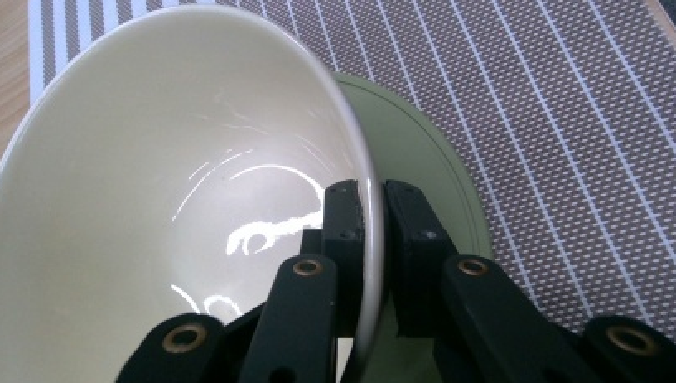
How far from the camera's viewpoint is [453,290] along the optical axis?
6.4 cm

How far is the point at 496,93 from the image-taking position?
127 millimetres

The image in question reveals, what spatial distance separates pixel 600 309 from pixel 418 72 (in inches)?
3.93

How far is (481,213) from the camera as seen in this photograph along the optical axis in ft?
0.389

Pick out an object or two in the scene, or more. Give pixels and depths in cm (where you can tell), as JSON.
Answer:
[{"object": "saucer", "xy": [421, 146], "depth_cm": 12.9}, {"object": "bowl", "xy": [171, 196]}]

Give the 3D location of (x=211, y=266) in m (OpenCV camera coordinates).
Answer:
(-0.056, 0.033, 0.159)

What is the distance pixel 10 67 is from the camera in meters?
0.251

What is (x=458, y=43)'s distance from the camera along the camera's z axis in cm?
13.5

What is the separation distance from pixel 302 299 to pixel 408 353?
0.053m

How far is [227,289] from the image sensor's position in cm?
15.6

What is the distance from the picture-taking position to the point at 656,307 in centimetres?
10.1

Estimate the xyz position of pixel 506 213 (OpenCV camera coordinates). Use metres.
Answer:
(0.056, 0.007, 0.120)

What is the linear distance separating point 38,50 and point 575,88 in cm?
31.2

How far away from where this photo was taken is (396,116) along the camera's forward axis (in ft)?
0.441

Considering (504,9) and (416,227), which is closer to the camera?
(416,227)

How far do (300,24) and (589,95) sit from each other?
0.119m

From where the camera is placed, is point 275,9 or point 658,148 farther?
point 275,9

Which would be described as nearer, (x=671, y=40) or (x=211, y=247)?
(x=671, y=40)
